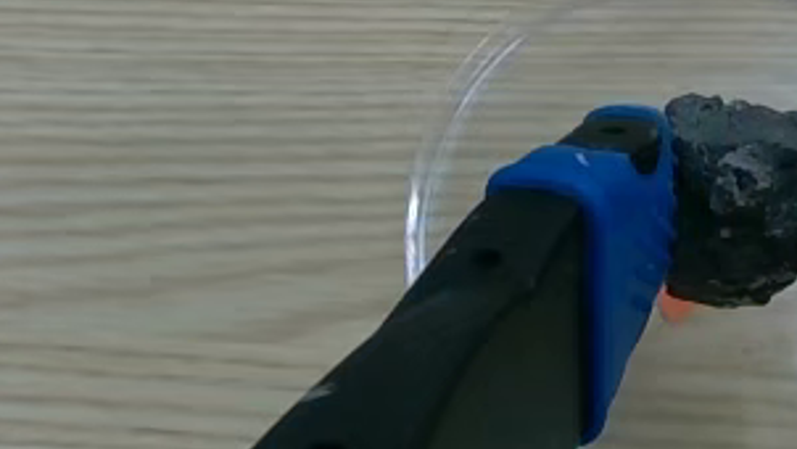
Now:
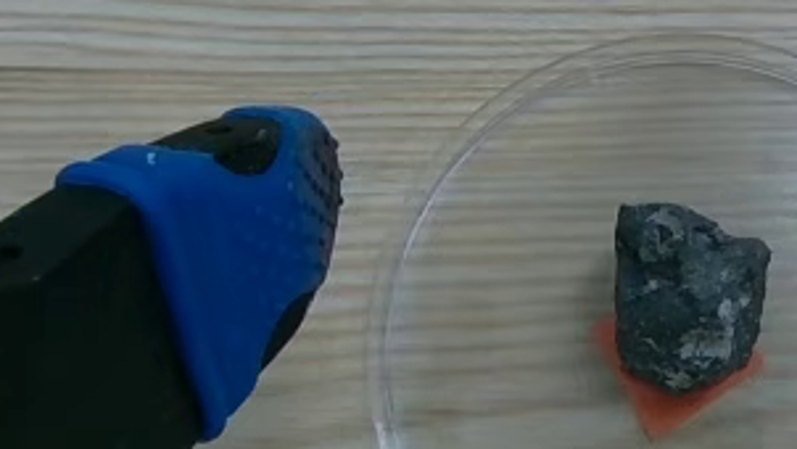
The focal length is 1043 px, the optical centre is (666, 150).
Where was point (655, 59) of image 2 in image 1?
out of view
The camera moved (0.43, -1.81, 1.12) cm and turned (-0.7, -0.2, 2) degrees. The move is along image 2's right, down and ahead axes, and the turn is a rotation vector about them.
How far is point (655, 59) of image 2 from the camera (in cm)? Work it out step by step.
Match in image 1: out of view, so can't triangulate
Depth by eye ≈ 17.8 cm
